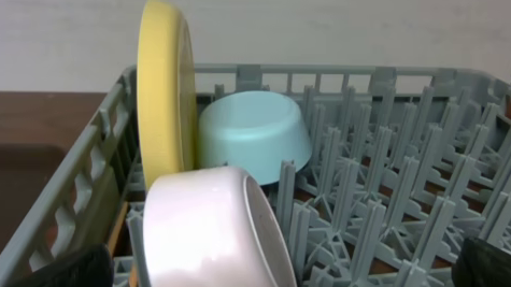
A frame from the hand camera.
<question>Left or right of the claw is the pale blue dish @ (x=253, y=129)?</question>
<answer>Left</answer>
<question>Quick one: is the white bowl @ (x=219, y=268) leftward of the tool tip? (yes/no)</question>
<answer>Yes</answer>
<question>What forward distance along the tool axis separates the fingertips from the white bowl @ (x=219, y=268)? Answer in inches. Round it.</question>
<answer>Approx. 2in</answer>
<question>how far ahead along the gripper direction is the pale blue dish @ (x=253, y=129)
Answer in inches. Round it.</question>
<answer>Approx. 8in</answer>
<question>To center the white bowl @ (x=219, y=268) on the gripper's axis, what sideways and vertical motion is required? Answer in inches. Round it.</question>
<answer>Left by 1in, down by 2in</answer>
